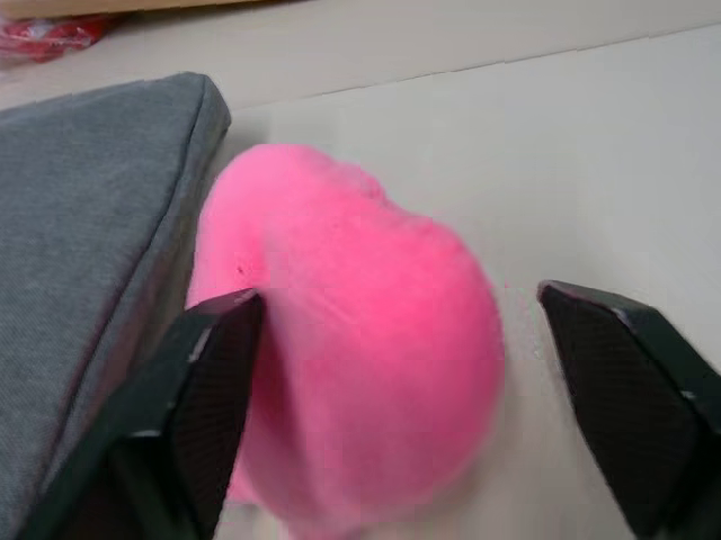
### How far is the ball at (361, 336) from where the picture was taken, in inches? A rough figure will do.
3

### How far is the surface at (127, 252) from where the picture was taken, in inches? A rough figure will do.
5

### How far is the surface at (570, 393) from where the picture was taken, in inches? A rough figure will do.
3

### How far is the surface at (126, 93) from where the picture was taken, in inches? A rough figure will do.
8

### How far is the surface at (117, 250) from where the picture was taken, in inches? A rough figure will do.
5

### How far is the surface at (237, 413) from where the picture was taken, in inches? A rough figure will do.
3

